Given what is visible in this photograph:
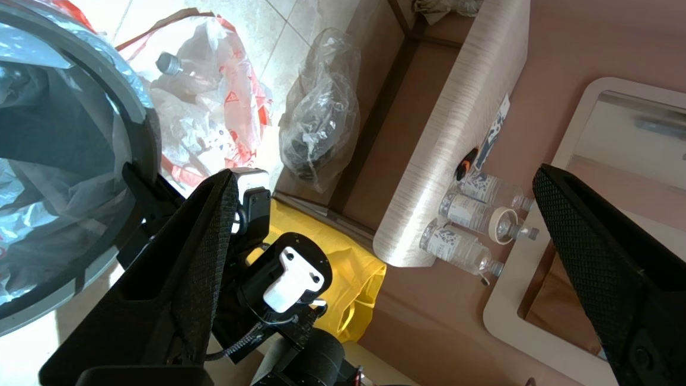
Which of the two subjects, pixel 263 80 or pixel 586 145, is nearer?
pixel 263 80

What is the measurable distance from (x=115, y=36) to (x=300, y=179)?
525mm

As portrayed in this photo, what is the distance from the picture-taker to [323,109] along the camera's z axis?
859mm

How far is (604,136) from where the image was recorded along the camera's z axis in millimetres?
978

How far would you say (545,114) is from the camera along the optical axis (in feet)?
3.37

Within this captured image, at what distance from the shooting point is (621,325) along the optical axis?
0.09m

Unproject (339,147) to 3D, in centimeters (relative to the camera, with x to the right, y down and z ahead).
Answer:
(-0.9, -10.9, 94.2)

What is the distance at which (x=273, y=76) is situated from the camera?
831mm

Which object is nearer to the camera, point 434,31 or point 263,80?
point 263,80

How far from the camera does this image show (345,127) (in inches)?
36.10

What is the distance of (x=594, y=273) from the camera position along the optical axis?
96 millimetres

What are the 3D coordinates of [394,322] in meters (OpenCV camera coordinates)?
(0.147, 0.373, 1.097)

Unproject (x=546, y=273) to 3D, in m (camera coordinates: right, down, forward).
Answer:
(0.506, 0.200, 0.941)

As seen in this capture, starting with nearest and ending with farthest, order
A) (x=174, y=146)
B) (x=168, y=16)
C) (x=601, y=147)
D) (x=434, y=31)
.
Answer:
(x=174, y=146) → (x=168, y=16) → (x=601, y=147) → (x=434, y=31)

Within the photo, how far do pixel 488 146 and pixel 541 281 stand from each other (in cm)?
37.3

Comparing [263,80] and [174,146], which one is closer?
[174,146]

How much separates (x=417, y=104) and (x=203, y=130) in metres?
0.84

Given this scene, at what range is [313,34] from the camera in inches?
34.92

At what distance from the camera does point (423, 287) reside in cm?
108.0

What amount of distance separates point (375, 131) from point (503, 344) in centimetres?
71.7

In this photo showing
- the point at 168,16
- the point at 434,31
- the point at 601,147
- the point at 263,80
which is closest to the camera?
the point at 168,16

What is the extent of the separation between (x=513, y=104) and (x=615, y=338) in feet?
3.59

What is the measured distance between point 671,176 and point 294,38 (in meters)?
0.95
